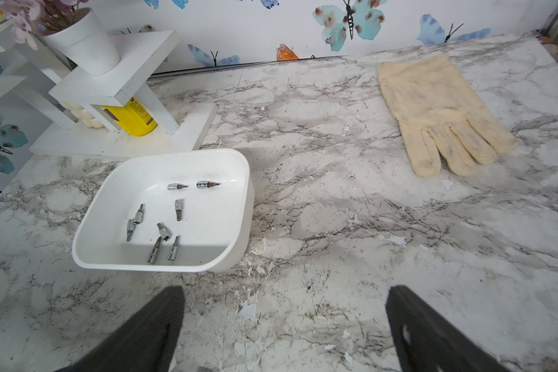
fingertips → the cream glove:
37.3 centimeters
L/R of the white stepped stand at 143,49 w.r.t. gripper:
left
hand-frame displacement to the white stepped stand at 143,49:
20.8 centimeters to the left; 10.1 centimeters up; 30.7 centimeters forward
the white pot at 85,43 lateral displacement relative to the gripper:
25.3 centimeters to the left
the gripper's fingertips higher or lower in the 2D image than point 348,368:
higher
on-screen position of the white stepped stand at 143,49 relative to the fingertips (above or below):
above
